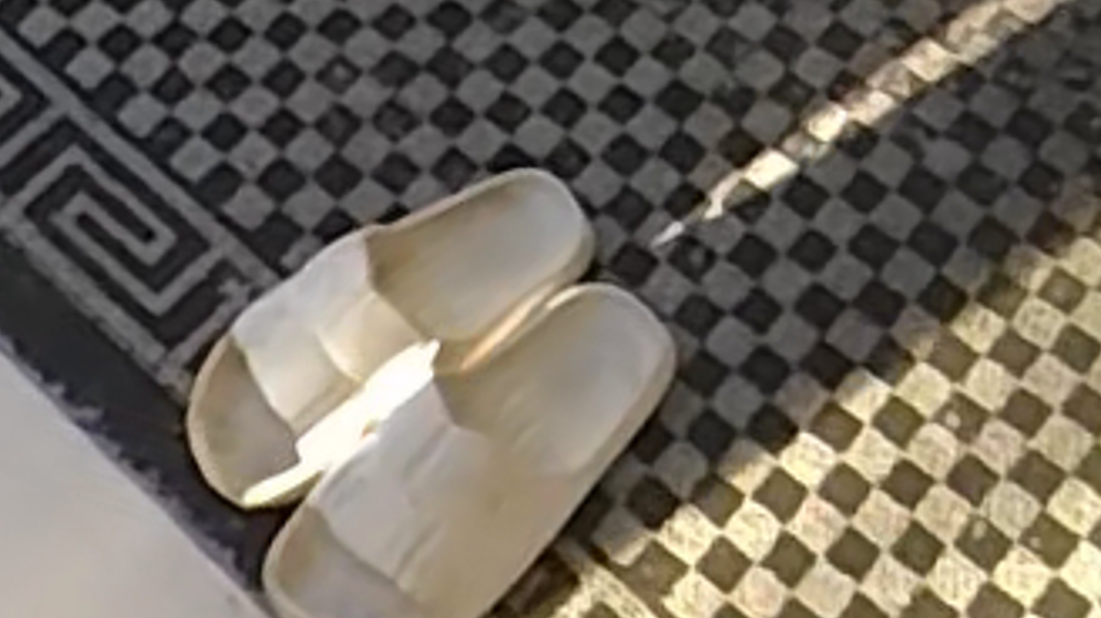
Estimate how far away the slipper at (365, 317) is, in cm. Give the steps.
Edge pixels: (195, 460), (564, 182)
Real size parallel to the image plane: about 24.2 cm
Size in pixels = sqrt((564 - 195)^2 + (460 - 182)^2) = 462 px
Focal length: about 1880 px
Depth = focal length * real size / size in pixels = 1880 * 24.2 / 462 = 98.5 cm
